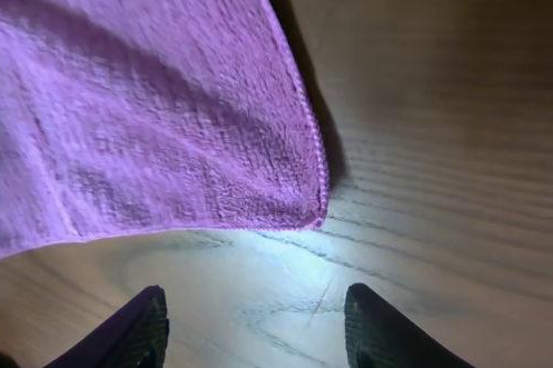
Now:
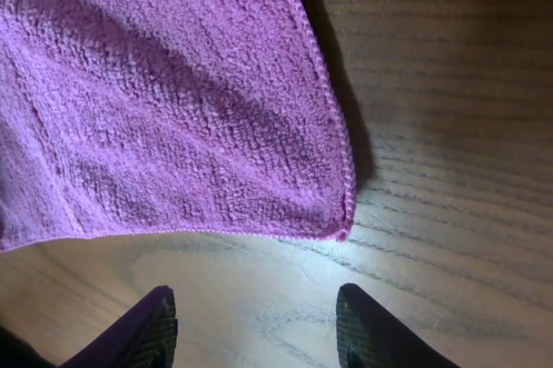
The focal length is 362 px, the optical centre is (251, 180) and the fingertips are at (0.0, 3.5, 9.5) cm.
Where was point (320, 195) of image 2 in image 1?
[299, 191]
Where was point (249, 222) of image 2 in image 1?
[237, 219]
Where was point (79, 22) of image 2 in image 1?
[88, 41]
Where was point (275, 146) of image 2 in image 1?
[260, 148]
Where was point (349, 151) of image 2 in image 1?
[323, 151]
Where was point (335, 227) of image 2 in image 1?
[312, 217]
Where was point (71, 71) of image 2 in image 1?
[78, 84]
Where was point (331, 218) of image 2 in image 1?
[308, 210]
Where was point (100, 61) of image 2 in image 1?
[107, 75]
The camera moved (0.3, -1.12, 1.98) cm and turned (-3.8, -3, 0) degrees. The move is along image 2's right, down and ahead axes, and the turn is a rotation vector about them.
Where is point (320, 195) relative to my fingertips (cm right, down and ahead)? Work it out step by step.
In image 1: (299, 191)
Lens distortion: small
With the camera's turn undone = (299, 191) rotated by (3.8, 3, 0) degrees = (318, 167)
Disparity in y = 167 - 195 = -28 px
Pixels from centre = 167 - 180 = -13 px
Depth = (focal length * move down - pixels from centre * move ahead) / disparity = (362 * (-1.12) - (-13) * 1.98) / (-28) = (-405.44 - (-25.74)) / (-28) = -379.7 / (-28) = 13.6 cm
Right of the camera = (x - centre x) * depth / focal length = (320 - 251) * 13.6 / 362 = 2.6 cm
Down from the camera = (y - centre y) * depth / focal length = (195 - 180) * 13.6 / 362 = 0.6 cm
From the fingertips = (right, down, depth) - fingertips = (2.6, 0.6, 13.6) - (0.0, 3.5, 9.5) = (2.6, -2.9, 4.1) cm
Between the fingers? no
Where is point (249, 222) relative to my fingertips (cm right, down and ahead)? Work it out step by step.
In image 1: (237, 219)
Lens distortion: small
With the camera's turn undone = (237, 219) rotated by (3.8, 3, 0) degrees = (256, 195)
Disparity in y = 195 - 222 = -27 px
Pixels from centre = 195 - 180 = 15 px
Depth = (focal length * move down - pixels from centre * move ahead) / disparity = (362 * (-1.12) - 15 * 1.98) / (-27) = (-405.44 - 29.7) / (-27) = -435.14 / (-27) = 16.1 cm
Right of the camera = (x - centre x) * depth / focal length = (249 - 251) * 16.1 / 362 = -0.1 cm
Down from the camera = (y - centre y) * depth / focal length = (222 - 180) * 16.1 / 362 = 1.9 cm
From the fingertips = (right, down, depth) - fingertips = (-0.1, 1.9, 16.1) - (0.0, 3.5, 9.5) = (-0.1, -1.6, 6.6) cm
Between the fingers? no
